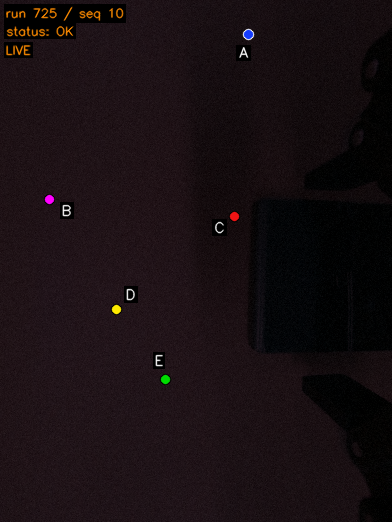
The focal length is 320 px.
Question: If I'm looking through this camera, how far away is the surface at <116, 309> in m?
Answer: 0.155 m, roughly.

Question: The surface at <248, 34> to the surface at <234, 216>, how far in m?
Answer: Approximately 0.089 m.

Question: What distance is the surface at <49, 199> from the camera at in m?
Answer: 0.150 m, roughly.

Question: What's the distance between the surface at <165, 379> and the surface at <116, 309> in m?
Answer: I get 0.043 m.

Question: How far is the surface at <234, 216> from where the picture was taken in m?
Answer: Somewhere near 0.158 m.

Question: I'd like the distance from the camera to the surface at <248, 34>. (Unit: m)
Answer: It's about 0.153 m away.

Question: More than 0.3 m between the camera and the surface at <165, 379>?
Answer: No.

